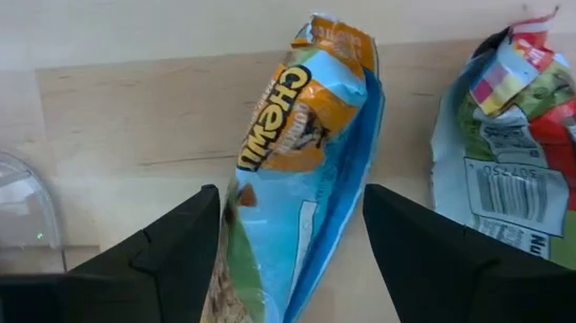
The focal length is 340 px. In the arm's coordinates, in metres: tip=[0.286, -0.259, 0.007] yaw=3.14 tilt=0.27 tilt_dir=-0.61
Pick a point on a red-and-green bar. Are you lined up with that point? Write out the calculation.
Red-and-green bar: at (521, 137)
Where the gripper would land: (299, 203)
Offset right in the picture ≈ 0.056 m
Offset up in the picture ≈ 0.025 m
Picture right, in the arm's axes = (cos(yaw), sin(yaw)) = (cos(3.14), sin(3.14)) = (-1.000, 0.002)
Picture up, in the arm's axes = (-sin(yaw), cos(yaw)) = (-0.002, -1.000)
Move = offset right × picture right + offset up × picture up = 0.056 × (-1.000, 0.002) + 0.025 × (-0.002, -1.000) = (-0.056, -0.025) m
Goal = tip + move = (0.286, -0.259) + (-0.056, -0.025) = (0.230, -0.284) m
Distance to move = √((-0.056)² + (-0.025)²) = 0.061 m
Lined up (within 0.02 m)? 0.061 ≥ 0.02, so no
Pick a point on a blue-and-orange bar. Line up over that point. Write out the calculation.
Blue-and-orange bar: at (300, 157)
Where the gripper would land: (299, 203)
Offset right in the picture ≈ 0.001 m
Offset up in the picture ≈ 0.017 m
Picture right, in the arm's axes = (cos(yaw), sin(yaw)) = (cos(3.14), sin(3.14)) = (-1.000, 0.002)
Picture up, in the arm's axes = (-sin(yaw), cos(yaw)) = (-0.002, -1.000)
Move = offset right × picture right + offset up × picture up = 0.001 × (-1.000, 0.002) + 0.017 × (-0.002, -1.000) = (-0.001, -0.017) m
Goal = tip + move = (0.286, -0.259) + (-0.001, -0.017) = (0.285, -0.276) m
Distance to move = √((-0.001)² + (-0.017)²) = 0.017 m
Lined up already (within 0.02 m)? 0.017 < 0.02, so yes
